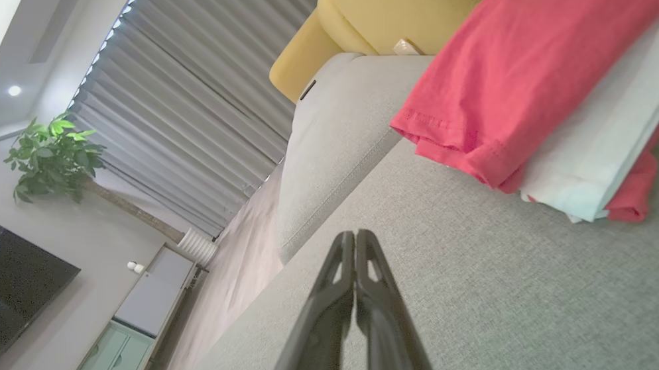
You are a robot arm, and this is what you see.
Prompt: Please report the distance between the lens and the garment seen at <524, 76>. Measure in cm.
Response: 16.6 centimeters

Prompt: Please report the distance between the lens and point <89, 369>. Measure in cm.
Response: 185.0 centimeters

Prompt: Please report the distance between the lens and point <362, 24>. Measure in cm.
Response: 129.9 centimeters

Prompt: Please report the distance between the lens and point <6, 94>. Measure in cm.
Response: 313.2 centimeters

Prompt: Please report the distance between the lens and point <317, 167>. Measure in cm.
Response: 74.9 centimeters

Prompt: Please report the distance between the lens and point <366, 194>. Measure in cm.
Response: 39.3 centimeters

